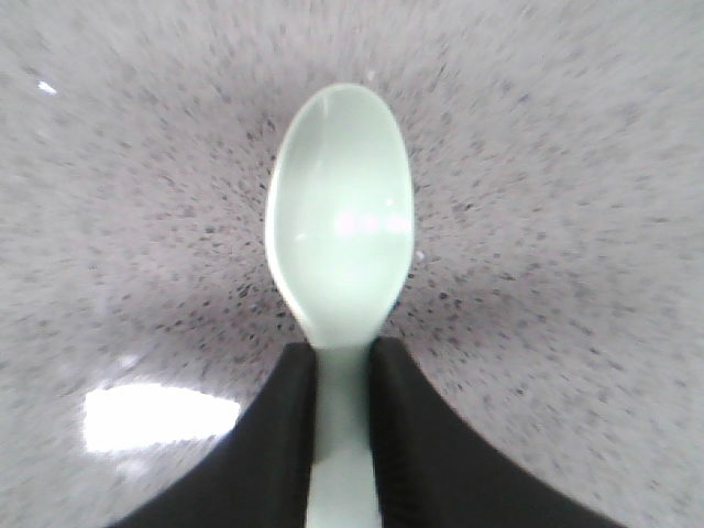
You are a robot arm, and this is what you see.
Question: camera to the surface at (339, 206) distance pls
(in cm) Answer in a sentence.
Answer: The range from the camera to the surface at (339, 206) is 12.1 centimetres.

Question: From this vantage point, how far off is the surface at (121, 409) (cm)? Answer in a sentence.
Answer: The distance between the camera and the surface at (121, 409) comes out to 19.3 centimetres.

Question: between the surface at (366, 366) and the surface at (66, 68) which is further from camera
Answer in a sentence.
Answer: Given the surface at (366, 366) and the surface at (66, 68), the farther one from the lens is the surface at (66, 68).

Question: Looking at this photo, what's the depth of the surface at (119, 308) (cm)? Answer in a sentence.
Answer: Seen from the camera, the surface at (119, 308) lies at a depth of 19.5 centimetres.

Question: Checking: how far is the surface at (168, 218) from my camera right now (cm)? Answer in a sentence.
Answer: The estimated depth of the surface at (168, 218) from the camera is 19.7 centimetres.

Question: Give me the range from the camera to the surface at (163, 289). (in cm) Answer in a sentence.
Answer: The surface at (163, 289) has a depth from the camera of 19.6 centimetres.

